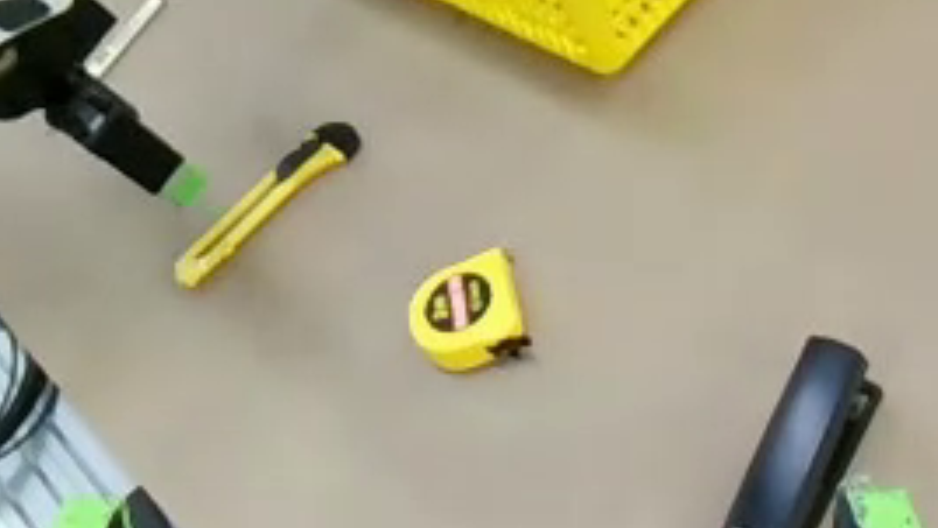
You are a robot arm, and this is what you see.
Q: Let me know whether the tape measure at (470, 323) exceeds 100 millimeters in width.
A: nope
